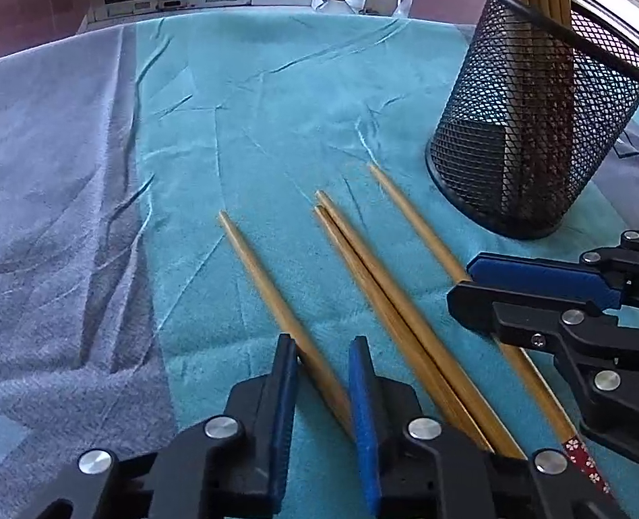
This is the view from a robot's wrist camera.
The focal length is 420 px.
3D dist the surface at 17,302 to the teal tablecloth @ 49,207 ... 4.6 centimetres
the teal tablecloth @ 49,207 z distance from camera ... 14.5 centimetres
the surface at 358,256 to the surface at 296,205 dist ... 3.4 centimetres
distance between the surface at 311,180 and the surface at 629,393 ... 14.4 centimetres
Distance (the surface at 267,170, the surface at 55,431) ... 13.2 centimetres
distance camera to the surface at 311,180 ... 17.7 centimetres
